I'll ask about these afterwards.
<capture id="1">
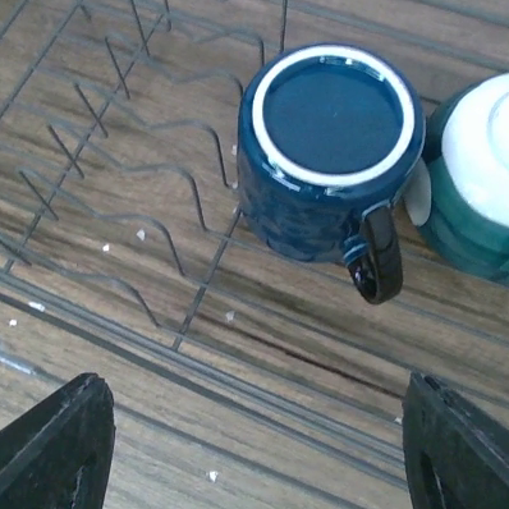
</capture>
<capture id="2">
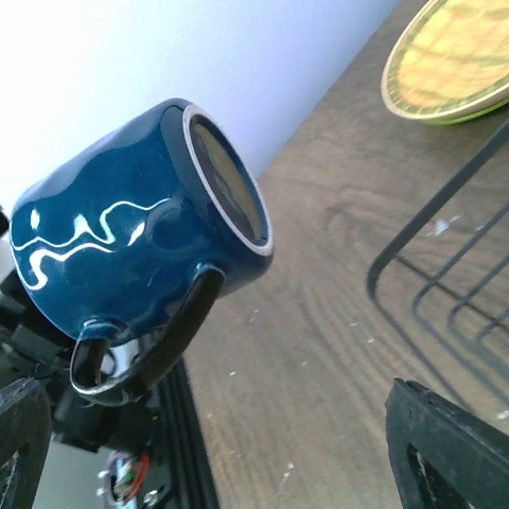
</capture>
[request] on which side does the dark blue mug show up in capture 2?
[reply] left
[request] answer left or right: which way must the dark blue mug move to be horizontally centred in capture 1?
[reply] left
